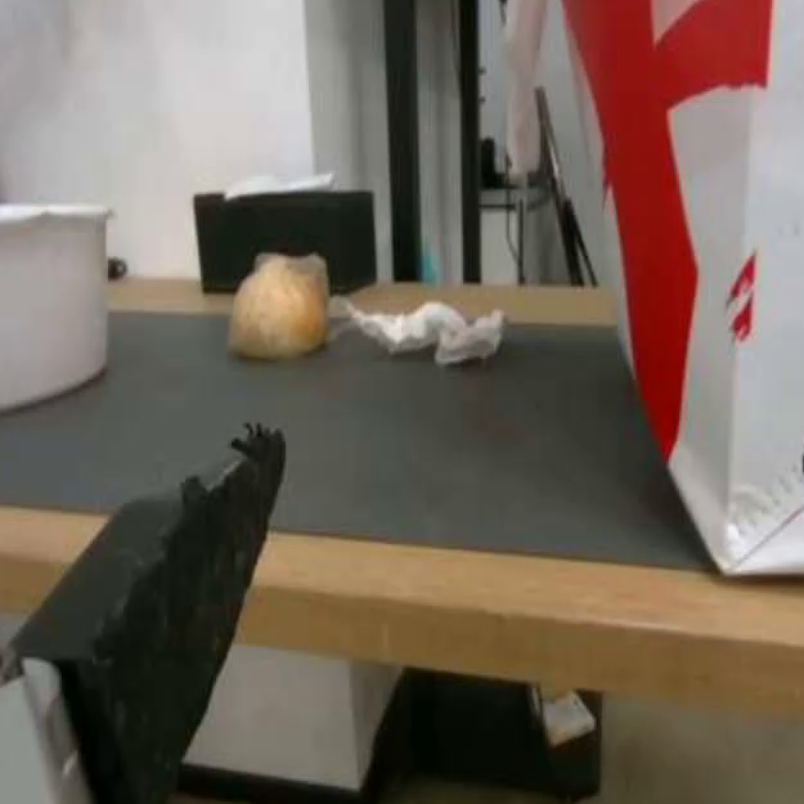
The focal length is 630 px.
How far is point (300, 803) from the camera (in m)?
1.167
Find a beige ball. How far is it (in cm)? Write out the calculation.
Position in the image: (277, 320)
Edge pixels: (232, 306), (325, 309)
Size in pixels = sqrt((325 - 232)^2 + (309 - 306)^2) = 93 px
Actual size ≈ 7.3 cm
Distance from the camera = focal length * actual size / size in pixels = 630 * 7.3 / 93 = 49.5 cm
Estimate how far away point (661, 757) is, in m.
1.255
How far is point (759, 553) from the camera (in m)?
0.230
